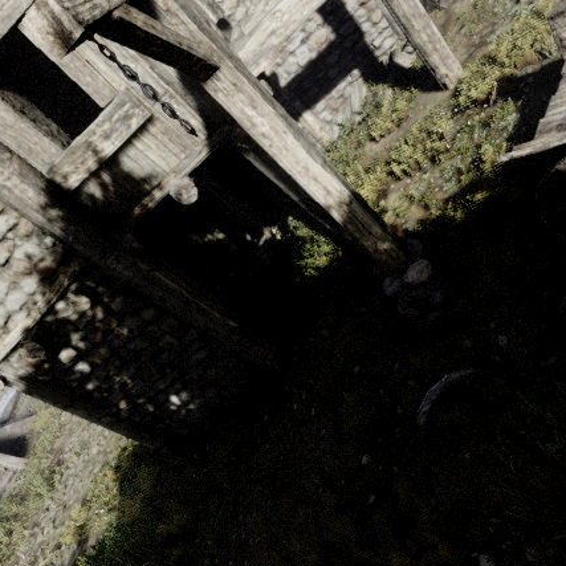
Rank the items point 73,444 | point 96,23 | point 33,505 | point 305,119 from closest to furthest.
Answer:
point 96,23 → point 305,119 → point 33,505 → point 73,444

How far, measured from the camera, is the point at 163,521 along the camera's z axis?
6.90 meters

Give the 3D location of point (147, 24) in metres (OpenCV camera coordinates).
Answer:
(-0.79, -1.54, 2.51)

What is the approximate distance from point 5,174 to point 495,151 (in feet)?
18.9

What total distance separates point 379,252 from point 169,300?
114 inches

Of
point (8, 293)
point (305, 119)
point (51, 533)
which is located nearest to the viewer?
point (8, 293)

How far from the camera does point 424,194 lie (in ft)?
19.9

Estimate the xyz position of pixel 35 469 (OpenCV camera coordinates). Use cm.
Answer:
(-727, 549, 1343)

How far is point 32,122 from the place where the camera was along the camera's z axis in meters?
4.62

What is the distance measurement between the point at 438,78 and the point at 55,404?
7.94 meters

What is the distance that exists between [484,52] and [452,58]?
1.84ft

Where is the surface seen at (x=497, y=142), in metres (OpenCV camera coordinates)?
(2.73, -1.79, 5.11)

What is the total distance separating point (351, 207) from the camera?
395 cm

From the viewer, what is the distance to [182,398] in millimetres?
7003

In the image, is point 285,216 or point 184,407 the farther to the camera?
point 285,216

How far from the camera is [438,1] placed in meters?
8.54

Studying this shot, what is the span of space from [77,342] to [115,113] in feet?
10.9

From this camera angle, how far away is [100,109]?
12198 millimetres

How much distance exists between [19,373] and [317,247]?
495 cm

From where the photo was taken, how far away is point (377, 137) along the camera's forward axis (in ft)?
25.3

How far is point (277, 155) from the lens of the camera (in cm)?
361

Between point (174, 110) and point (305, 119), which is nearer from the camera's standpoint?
point (174, 110)

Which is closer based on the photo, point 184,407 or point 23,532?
point 184,407
